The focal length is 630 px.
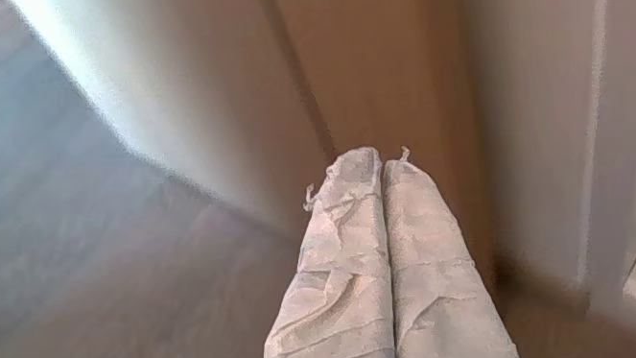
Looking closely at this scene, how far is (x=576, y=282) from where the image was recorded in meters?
0.793

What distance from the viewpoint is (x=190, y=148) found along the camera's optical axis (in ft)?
3.353

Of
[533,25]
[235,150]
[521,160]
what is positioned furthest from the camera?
[235,150]

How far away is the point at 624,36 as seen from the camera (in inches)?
19.11

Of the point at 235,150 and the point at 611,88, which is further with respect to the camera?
the point at 235,150

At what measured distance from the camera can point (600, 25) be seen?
0.486 m

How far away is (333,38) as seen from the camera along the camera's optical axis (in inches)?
20.72

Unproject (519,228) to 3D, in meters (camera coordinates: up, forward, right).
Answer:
(-0.063, 0.785, 0.254)

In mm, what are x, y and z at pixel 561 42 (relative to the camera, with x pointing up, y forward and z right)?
(113, 520, 202)

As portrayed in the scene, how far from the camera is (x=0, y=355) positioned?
108.1cm

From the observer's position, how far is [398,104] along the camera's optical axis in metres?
0.536

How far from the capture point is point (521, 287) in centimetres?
85.9

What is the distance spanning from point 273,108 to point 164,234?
53.1 centimetres

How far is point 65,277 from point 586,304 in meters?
0.891

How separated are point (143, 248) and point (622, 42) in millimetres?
887

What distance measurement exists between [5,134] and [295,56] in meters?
1.214

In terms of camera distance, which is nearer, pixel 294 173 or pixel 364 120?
pixel 364 120

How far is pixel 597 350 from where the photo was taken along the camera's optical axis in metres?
0.783

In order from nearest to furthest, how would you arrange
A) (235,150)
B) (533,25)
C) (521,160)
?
(533,25) < (521,160) < (235,150)

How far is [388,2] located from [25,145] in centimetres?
127.0

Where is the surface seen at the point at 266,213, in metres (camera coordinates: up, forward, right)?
(-0.057, 1.038, -0.085)

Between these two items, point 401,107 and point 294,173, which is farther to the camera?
point 294,173

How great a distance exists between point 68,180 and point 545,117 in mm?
1059
